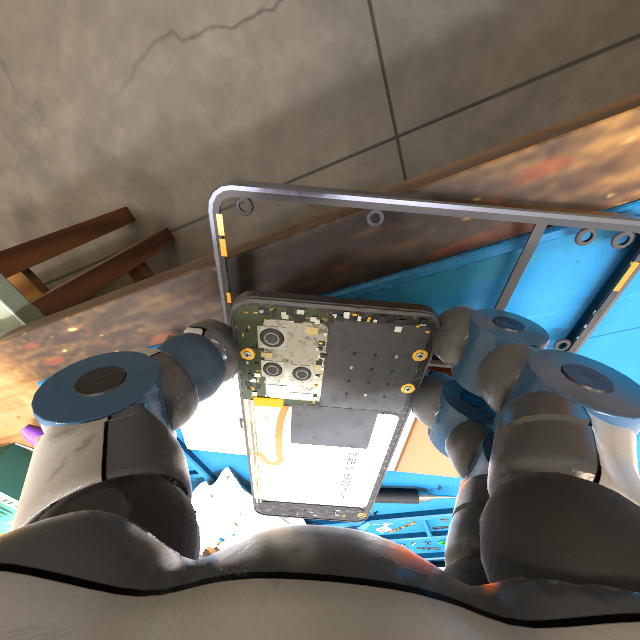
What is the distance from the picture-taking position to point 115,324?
6.24 inches

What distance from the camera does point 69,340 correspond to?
0.167m

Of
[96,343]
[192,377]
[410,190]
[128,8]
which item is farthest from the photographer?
[128,8]

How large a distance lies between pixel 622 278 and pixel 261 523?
280mm

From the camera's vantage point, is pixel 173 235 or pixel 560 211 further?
pixel 173 235

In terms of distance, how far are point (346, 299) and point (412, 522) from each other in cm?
24.8

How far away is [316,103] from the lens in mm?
704

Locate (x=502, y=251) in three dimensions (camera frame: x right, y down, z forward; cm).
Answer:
(7.3, -2.8, 11.7)

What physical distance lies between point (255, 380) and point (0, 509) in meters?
0.289

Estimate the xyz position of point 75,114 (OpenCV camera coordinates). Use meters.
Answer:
(-0.632, -0.531, 0.753)

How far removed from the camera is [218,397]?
15.9cm

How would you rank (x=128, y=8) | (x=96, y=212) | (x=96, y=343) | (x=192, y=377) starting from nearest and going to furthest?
(x=192, y=377)
(x=96, y=343)
(x=128, y=8)
(x=96, y=212)

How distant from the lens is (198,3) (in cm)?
62.4

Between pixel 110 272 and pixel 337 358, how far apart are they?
75.9 cm

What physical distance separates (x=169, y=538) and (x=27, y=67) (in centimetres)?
114.9

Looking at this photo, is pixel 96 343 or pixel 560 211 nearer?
pixel 560 211

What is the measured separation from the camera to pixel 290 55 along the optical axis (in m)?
0.660

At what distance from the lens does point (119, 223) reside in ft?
2.726

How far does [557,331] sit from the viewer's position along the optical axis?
0.450 ft

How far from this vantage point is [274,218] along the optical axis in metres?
0.862

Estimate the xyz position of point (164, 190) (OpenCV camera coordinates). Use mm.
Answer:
(-448, -373, 841)

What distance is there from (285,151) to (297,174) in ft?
0.202

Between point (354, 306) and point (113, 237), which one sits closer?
point (354, 306)
